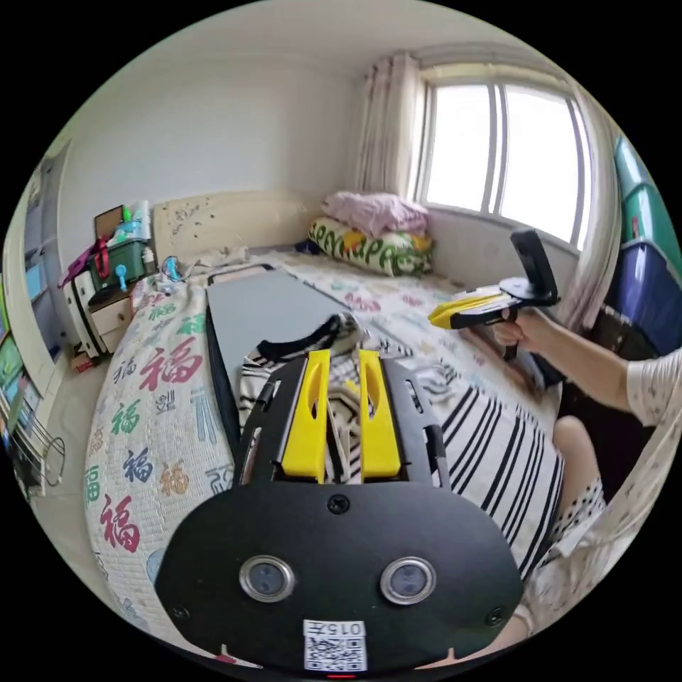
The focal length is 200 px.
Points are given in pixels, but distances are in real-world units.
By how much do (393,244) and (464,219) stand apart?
38.45 inches

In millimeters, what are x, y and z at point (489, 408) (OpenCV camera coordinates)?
(555, 222, 618)

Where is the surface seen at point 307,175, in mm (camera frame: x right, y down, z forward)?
(-569, -2754, 2422)

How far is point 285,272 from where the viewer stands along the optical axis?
1743 mm

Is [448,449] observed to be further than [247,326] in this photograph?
No

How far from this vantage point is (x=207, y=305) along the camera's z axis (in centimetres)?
117.6

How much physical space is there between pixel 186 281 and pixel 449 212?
299.0 centimetres

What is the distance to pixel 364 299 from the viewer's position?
1.349 metres

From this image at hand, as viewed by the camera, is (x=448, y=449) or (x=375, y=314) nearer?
(x=448, y=449)

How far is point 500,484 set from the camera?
38.5 cm

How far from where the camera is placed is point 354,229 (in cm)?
207.2

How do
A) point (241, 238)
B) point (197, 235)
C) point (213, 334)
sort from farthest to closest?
1. point (241, 238)
2. point (197, 235)
3. point (213, 334)

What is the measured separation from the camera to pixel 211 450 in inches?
17.86

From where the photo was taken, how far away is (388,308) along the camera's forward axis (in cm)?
126.9

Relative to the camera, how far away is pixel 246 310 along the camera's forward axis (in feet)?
3.509

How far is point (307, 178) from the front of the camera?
96.87 inches

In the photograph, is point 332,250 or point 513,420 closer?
point 513,420

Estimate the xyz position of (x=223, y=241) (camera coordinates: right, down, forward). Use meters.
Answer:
(-1.684, -1.519, 2.274)

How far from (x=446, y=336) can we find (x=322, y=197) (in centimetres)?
309.4

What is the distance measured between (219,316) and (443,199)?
120.60 inches

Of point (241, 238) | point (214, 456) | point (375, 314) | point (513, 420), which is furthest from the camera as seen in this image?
point (241, 238)

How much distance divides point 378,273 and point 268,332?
1.501 m

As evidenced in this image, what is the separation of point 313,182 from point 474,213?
7.957 ft
